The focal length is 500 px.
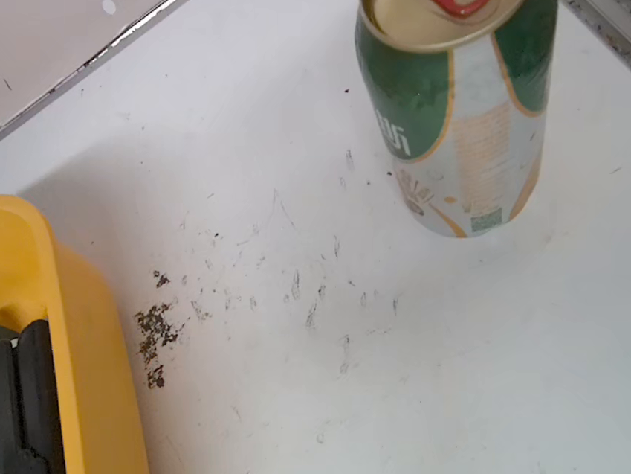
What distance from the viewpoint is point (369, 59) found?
0.568 feet

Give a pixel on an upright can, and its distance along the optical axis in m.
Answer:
(457, 72), 0.157 m

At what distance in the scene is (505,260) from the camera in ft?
0.783

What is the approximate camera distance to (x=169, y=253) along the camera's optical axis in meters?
0.307

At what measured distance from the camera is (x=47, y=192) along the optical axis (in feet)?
1.198

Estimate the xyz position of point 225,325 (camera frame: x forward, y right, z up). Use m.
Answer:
(0.274, -0.050, -0.047)

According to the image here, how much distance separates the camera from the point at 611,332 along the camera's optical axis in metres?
0.211

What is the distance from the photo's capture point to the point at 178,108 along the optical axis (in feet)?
1.161

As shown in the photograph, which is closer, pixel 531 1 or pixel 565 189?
pixel 531 1

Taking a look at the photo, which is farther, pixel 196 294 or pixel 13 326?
pixel 13 326

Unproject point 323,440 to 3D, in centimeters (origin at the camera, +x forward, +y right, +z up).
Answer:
(23.1, 0.4, -9.2)

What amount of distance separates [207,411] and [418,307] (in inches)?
4.75

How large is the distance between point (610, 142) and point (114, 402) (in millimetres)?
264

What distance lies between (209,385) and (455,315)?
13.3 cm

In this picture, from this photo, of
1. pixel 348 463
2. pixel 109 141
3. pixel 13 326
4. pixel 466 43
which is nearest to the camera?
pixel 466 43

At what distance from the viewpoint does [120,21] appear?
0.430 meters

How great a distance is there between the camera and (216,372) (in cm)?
26.4

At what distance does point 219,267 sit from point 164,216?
0.057 m
